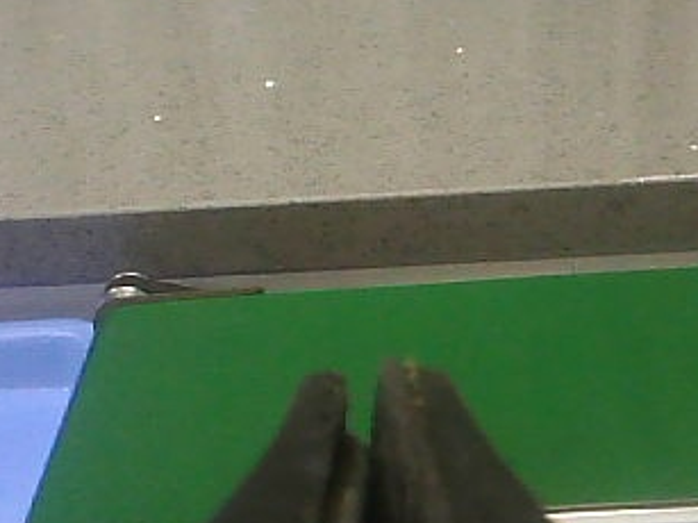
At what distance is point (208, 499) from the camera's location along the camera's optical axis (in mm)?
414

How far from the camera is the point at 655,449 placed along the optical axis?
41.8 centimetres

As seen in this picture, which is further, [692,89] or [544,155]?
[692,89]

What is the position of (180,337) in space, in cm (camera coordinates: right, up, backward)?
(-7.5, -3.4, -50.2)

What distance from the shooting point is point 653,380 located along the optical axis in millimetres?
451

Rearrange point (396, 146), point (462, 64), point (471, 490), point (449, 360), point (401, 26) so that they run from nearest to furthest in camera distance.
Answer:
point (471, 490) < point (449, 360) < point (396, 146) < point (462, 64) < point (401, 26)

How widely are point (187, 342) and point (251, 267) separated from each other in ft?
0.27

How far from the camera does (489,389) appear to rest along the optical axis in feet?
1.49

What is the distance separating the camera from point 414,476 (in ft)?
0.30

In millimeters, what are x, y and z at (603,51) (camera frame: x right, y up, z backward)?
(160, 132, -690)

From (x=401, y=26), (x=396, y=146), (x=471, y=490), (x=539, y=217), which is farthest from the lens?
(x=401, y=26)

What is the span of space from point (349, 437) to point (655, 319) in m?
0.40

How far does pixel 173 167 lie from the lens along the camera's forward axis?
593 millimetres

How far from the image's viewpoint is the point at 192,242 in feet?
1.85

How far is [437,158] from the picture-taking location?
0.58 m

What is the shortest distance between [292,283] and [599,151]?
0.17 meters

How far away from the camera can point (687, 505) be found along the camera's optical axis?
0.40 meters

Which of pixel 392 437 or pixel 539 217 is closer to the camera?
pixel 392 437

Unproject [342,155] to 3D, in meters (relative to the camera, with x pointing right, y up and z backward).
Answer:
(-0.004, 0.056, -0.592)

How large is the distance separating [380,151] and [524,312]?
0.456 ft

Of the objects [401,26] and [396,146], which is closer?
[396,146]

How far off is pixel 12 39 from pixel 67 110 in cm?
15.1
